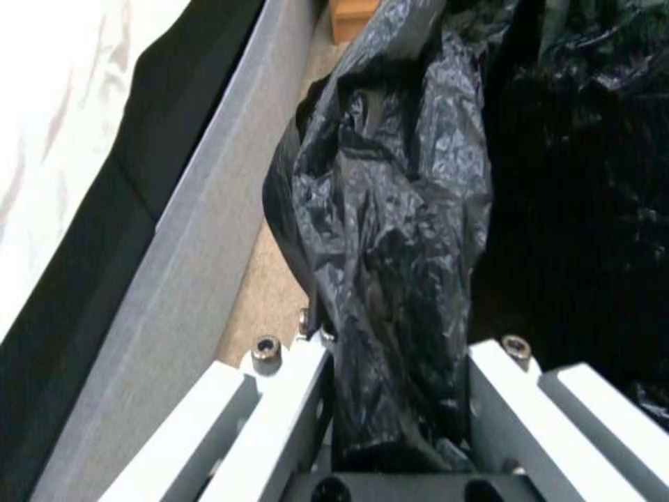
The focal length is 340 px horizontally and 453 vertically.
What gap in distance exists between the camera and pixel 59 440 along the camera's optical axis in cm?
33.5

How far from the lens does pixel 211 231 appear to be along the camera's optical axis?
521mm

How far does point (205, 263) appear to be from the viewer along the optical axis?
1.681ft

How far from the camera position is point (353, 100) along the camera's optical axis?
110 millimetres

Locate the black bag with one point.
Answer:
(389,229)

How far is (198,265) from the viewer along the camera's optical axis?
499 mm

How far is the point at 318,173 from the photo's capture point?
11.1 cm

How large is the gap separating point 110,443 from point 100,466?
0.70 inches

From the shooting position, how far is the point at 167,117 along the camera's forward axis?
18.45 inches

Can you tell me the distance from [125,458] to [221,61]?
475 millimetres

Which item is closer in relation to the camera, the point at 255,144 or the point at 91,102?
the point at 91,102

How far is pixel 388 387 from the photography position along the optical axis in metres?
0.086

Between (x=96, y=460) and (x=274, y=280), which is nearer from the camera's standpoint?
(x=96, y=460)

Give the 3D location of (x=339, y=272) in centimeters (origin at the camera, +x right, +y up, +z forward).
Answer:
(0.1, -0.5, 9.9)

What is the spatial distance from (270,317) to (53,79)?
39.2 centimetres

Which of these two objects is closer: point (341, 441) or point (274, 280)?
point (341, 441)

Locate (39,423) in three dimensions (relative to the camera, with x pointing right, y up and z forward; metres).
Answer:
(-0.277, -0.121, 0.317)

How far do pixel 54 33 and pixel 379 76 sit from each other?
0.284 meters
